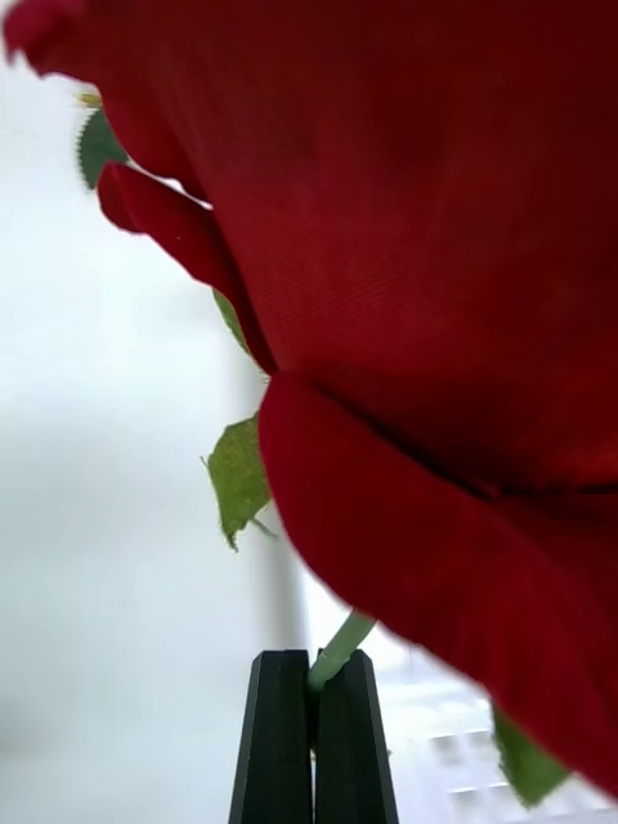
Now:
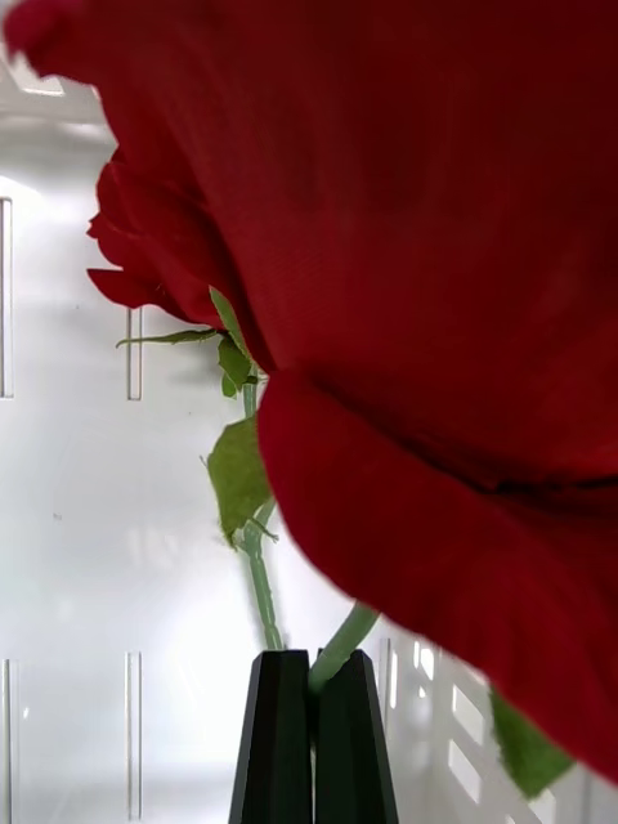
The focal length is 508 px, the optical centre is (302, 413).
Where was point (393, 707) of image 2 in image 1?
out of view
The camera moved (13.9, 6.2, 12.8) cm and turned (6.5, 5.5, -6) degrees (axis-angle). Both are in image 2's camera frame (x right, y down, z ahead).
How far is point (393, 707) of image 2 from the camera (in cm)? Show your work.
Match in image 1: out of view, so can't triangulate
Depth ≈ 22.1 cm
